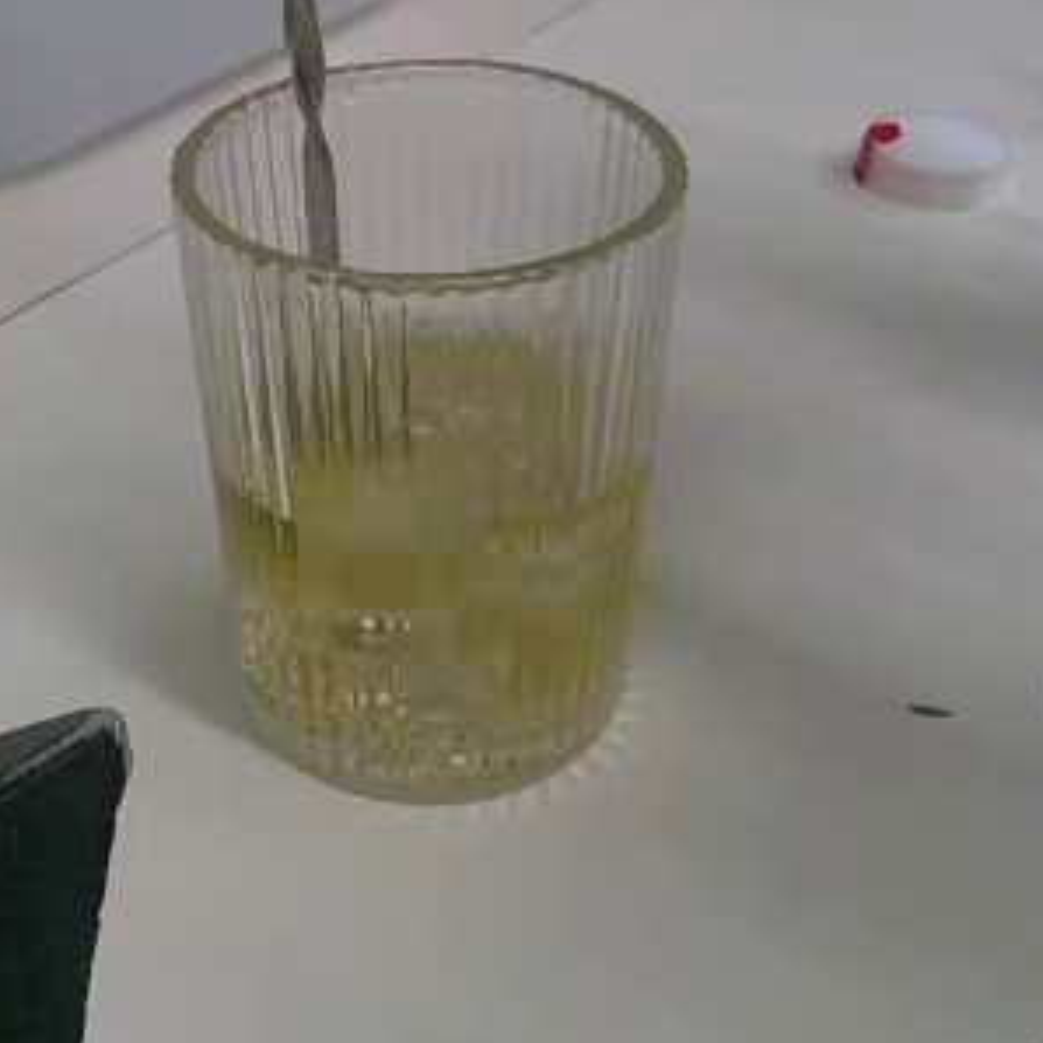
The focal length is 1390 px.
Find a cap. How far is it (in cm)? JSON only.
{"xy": [936, 159], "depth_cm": 37.2}
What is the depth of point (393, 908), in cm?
20.7
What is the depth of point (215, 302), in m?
0.18
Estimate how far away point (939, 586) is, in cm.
26.0
